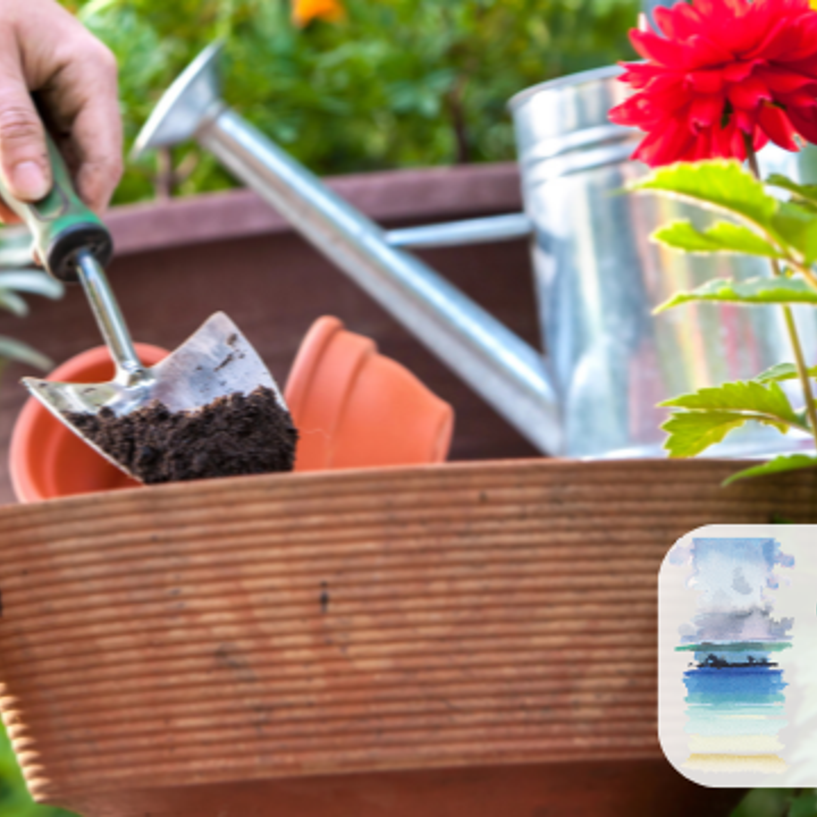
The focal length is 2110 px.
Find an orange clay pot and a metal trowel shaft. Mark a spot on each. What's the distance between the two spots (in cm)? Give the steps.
Orange clay pot: pixel (60, 445), depth ≈ 108.0 cm
Metal trowel shaft: pixel (110, 316), depth ≈ 99.8 cm
Offset across the image ≈ 6.9 cm
Depth offset = 108.0 − 99.8 = 8.2 cm
Distance = √(offset across the image² + depth offset²) = √(6.9² + 8.2²) = 10.7 cm
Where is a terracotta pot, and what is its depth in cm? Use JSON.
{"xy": [359, 405], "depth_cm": 104.0}
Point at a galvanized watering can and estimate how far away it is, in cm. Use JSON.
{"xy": [570, 264], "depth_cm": 129.0}
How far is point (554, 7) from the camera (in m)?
1.740
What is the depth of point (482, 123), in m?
1.751
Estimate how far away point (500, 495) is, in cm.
78.4
